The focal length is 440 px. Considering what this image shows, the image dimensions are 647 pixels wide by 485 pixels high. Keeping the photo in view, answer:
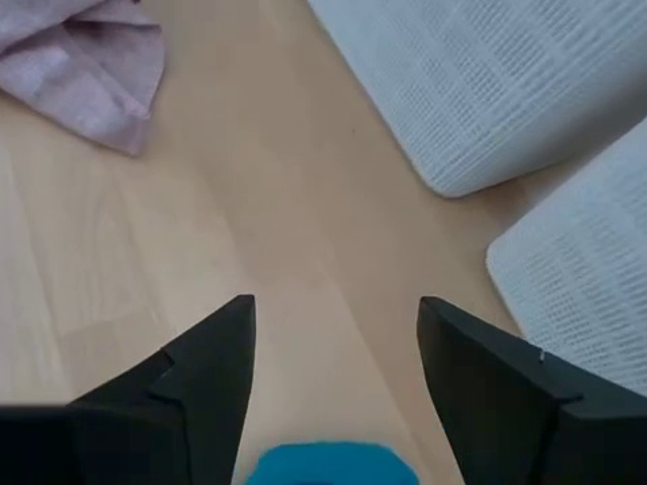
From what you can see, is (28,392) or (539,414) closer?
(539,414)

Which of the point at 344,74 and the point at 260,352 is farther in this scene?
the point at 344,74

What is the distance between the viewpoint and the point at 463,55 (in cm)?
25.2

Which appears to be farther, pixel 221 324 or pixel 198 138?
pixel 198 138

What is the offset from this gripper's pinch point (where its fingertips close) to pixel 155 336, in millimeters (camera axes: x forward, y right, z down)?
(96, -86, 26)

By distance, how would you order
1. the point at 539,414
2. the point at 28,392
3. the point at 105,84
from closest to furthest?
the point at 539,414 → the point at 28,392 → the point at 105,84

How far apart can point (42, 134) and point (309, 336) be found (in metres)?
0.18

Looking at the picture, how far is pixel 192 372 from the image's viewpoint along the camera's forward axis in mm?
63

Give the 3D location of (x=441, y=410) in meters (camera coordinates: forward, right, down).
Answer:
(0.093, 0.025, 0.036)

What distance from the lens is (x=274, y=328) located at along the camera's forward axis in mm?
229

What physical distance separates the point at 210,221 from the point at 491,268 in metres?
0.19

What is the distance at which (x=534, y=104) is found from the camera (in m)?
0.23

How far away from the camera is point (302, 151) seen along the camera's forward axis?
0.29 metres

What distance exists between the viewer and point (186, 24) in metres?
0.30

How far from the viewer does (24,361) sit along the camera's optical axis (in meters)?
0.18

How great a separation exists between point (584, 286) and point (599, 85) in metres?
0.11

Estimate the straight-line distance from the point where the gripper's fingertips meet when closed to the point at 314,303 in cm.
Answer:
13.6

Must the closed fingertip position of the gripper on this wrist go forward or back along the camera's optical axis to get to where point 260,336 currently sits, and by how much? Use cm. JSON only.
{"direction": "forward", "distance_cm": 11.5}

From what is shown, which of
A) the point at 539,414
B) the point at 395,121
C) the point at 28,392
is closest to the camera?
the point at 539,414

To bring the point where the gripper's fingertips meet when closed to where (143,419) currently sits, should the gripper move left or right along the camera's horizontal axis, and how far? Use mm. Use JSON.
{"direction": "left", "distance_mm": 23}

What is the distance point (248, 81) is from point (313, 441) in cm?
23.3

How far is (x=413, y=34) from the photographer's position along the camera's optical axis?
0.28m

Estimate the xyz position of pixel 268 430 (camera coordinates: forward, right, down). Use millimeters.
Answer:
(206, -26, 90)

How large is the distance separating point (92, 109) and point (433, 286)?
226 mm

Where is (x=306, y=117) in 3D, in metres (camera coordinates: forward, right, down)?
(0.305, -0.012, -0.087)

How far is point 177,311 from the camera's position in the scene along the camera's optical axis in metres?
0.21

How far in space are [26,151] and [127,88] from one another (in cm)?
6.8
